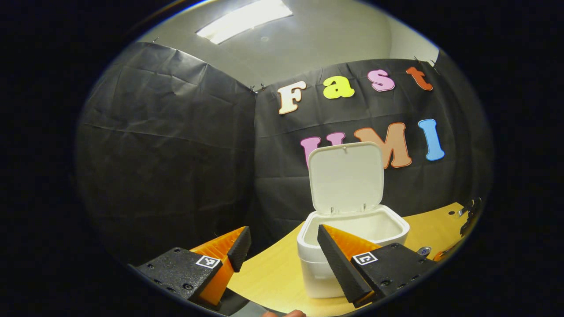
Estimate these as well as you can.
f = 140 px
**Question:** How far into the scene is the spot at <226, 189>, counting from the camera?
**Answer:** I'd estimate 80.5 cm.

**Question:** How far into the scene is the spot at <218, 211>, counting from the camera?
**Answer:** I'd estimate 71.6 cm.

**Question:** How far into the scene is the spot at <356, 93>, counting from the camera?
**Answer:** I'd estimate 75.3 cm.

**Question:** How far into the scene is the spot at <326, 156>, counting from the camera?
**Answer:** I'd estimate 34.9 cm.

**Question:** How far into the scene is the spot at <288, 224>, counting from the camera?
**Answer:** I'd estimate 90.8 cm.

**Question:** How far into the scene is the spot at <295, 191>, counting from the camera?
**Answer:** I'd estimate 90.9 cm.

